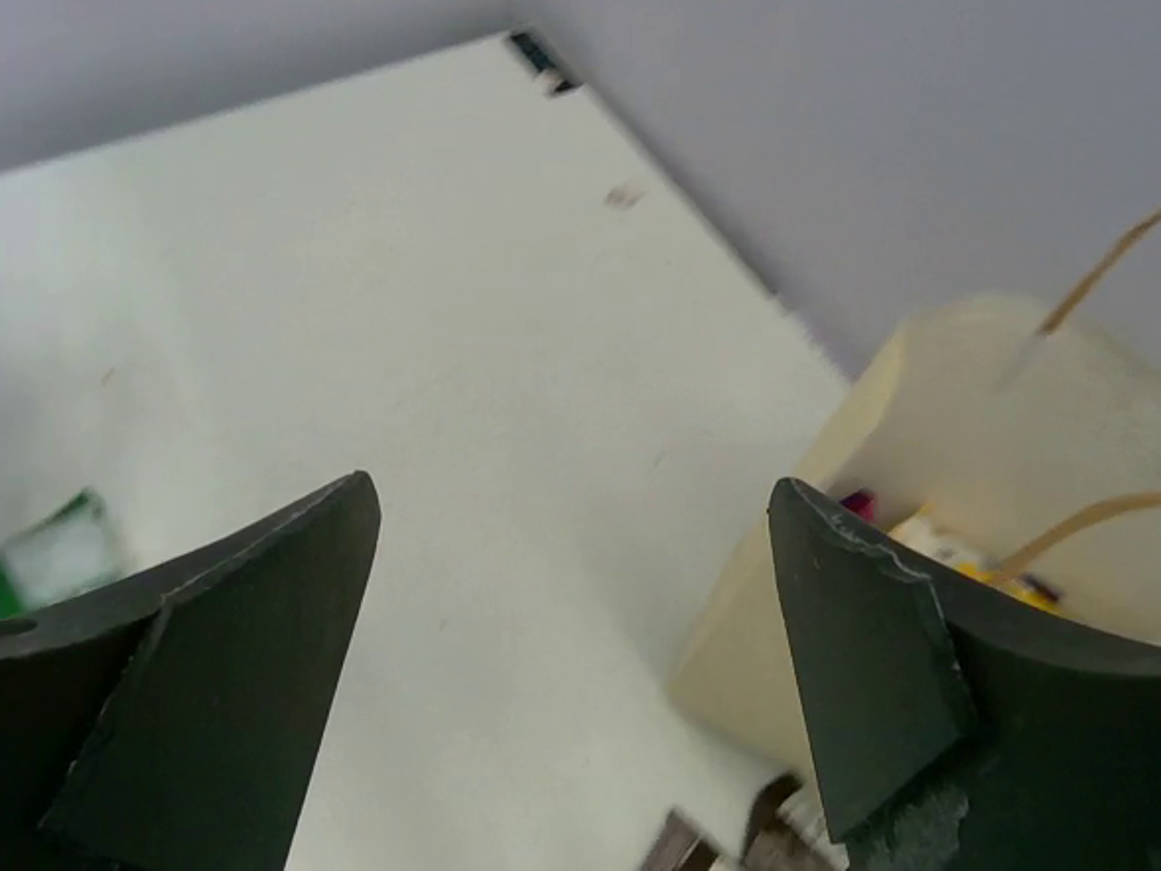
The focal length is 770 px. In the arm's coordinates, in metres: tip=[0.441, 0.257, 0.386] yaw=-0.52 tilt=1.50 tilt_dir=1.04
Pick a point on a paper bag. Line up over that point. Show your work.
Paper bag: at (921, 460)
Where the gripper would land: (528, 792)
Gap right in the picture ≈ 0.189 m
Gap up in the picture ≈ 0.136 m
Picture right, in the arm's axes = (cos(yaw), sin(yaw)) = (cos(-0.52), sin(-0.52)) = (0.868, -0.497)
Picture up, in the arm's axes = (-sin(yaw), cos(yaw)) = (0.497, 0.868)
Move = gap right × picture right + gap up × picture up = 0.189 × (0.868, -0.497) + 0.136 × (0.497, 0.868) = (0.232, 0.024) m
New position = tip + move = (0.441, 0.257) + (0.232, 0.024) = (0.673, 0.281) m
Distance to move = √(0.232² + 0.024²) = 0.233 m
Lined up already (within 0.02 m)? 0.233 ≥ 0.02, so no
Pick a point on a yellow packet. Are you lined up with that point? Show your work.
Yellow packet: at (978, 556)
Where the gripper would land: (528, 792)
Gap right in the picture ≈ 0.236 m
Gap up in the picture ≈ 0.104 m
Picture right, in the arm's axes = (cos(yaw), sin(yaw)) = (cos(-0.52), sin(-0.52)) = (0.868, -0.497)
Picture up, in the arm's axes = (-sin(yaw), cos(yaw)) = (0.497, 0.868)
Move = gap right × picture right + gap up × picture up = 0.236 × (0.868, -0.497) + 0.104 × (0.497, 0.868) = (0.257, -0.027) m
New position = tip + move = (0.441, 0.257) + (0.257, -0.027) = (0.698, 0.230) m
Distance to move = √(0.257² + (-0.027)²) = 0.258 m
Lined up (within 0.02 m)? 0.258 ≥ 0.02, so no
